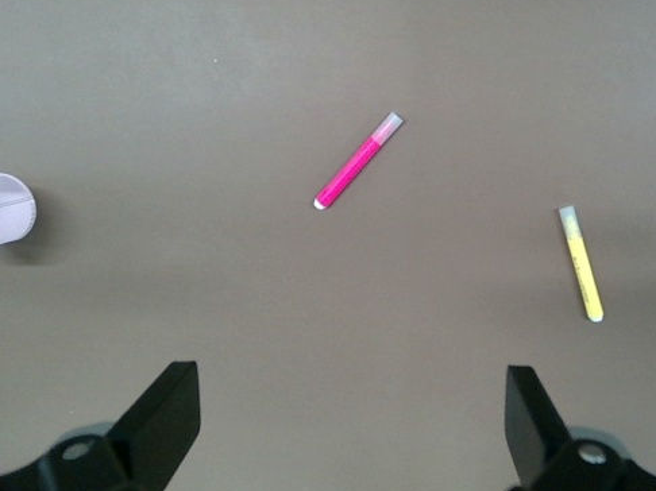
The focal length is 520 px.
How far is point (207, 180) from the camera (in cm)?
58.9
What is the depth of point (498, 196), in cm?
57.0
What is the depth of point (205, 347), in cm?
61.4
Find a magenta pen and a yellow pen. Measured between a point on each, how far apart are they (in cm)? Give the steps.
Magenta pen: pixel (390, 124), depth ≈ 56.2 cm
Yellow pen: pixel (567, 212), depth ≈ 56.4 cm
Difference in the image plane ≈ 21.3 cm
Depth difference = 56.4 − 56.2 = 0.2 cm
Straight-line distance = √(difference in the image plane² + depth difference²) = √(21.3² + 0.2²) = 21.3 cm
